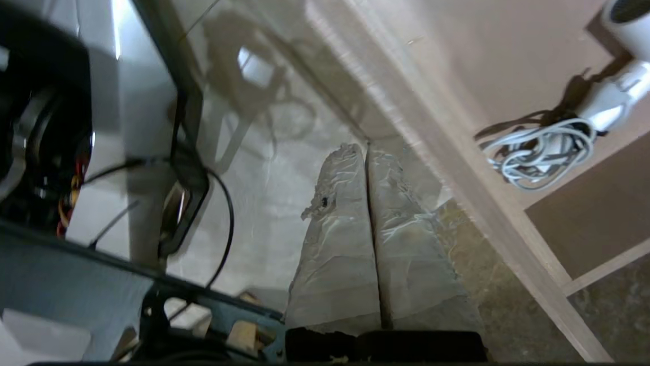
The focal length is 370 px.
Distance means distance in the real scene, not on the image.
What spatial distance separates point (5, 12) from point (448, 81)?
0.42 m

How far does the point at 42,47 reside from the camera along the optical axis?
1.186ft

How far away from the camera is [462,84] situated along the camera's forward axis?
382 mm

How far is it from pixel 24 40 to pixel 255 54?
301mm

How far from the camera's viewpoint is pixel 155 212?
52.9 centimetres

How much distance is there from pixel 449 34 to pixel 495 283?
0.42 meters

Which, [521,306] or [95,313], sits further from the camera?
[521,306]

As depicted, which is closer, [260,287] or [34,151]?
[34,151]

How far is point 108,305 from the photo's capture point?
0.830ft

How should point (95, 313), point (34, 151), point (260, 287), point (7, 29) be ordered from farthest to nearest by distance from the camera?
1. point (260, 287)
2. point (34, 151)
3. point (7, 29)
4. point (95, 313)

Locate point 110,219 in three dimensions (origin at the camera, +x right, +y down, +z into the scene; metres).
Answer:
(-0.286, 0.048, 0.498)

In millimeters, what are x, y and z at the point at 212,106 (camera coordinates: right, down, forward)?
(-190, -131, 628)

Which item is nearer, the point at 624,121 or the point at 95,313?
the point at 95,313

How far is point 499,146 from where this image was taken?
0.42 metres

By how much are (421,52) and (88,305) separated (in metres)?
0.35

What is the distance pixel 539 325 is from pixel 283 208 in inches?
18.95

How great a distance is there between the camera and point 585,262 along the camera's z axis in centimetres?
39.7

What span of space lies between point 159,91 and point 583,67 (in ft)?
1.53

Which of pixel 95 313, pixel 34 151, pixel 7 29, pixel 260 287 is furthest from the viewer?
pixel 260 287

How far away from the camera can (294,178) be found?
707mm

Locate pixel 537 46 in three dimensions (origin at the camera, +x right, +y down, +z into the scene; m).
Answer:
(0.217, -0.139, 0.365)

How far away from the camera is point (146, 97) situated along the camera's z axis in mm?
413

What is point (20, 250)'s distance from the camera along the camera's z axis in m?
0.24
